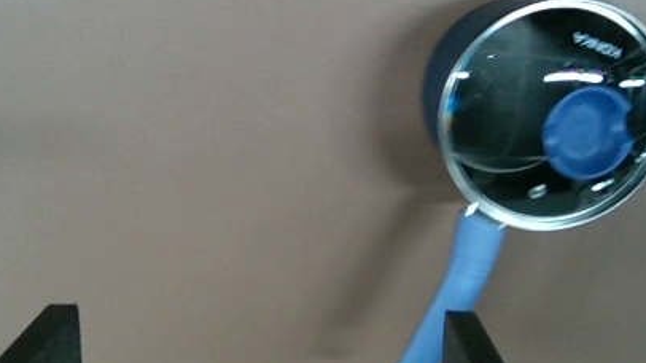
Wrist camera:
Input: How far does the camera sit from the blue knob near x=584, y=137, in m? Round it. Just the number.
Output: 0.41
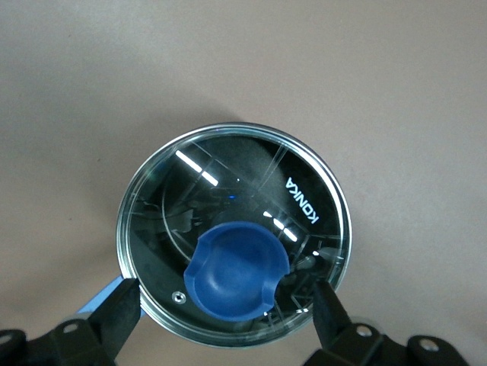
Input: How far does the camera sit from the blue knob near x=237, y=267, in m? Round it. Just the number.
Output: 0.17
